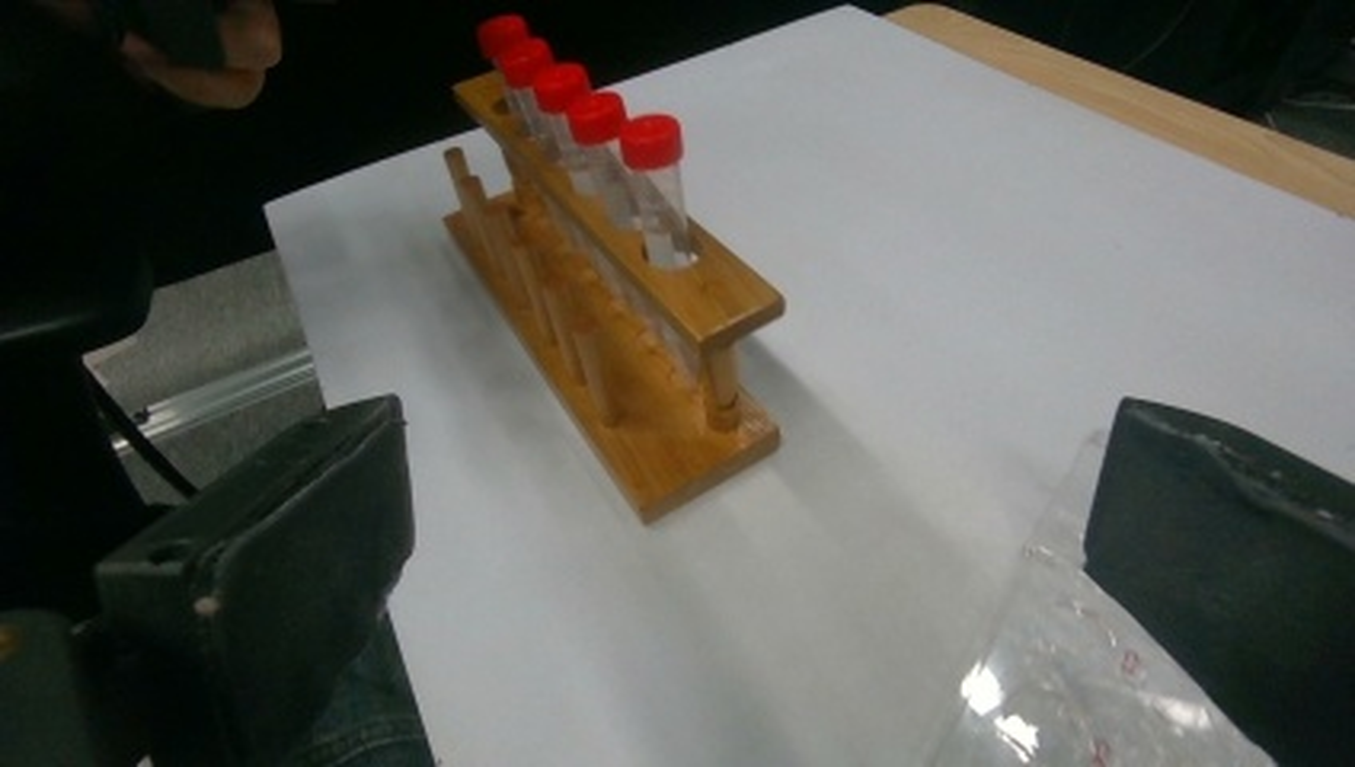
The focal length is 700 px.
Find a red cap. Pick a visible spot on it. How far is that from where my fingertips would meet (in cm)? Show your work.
Where the fingertips would meet: pixel (731, 423), depth ≈ 11.2 cm
Red cap: pixel (650, 135), depth ≈ 22.2 cm
Ahead = object depth - fingertip depth = 22.2 - 11.2 = 11.0 cm
Right of the fingertips ≈ -1.7 cm
Down from the fingertips ≈ -8.6 cm
Straight-line distance = √(ahead² + right² + down²) = √(11.0² + (-1.7)² + (-8.6)²) = 14.1 cm
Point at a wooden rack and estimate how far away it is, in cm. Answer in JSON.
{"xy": [627, 327], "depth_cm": 33.3}
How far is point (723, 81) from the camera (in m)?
0.531
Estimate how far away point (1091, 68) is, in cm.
53.5
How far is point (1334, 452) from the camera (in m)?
0.273
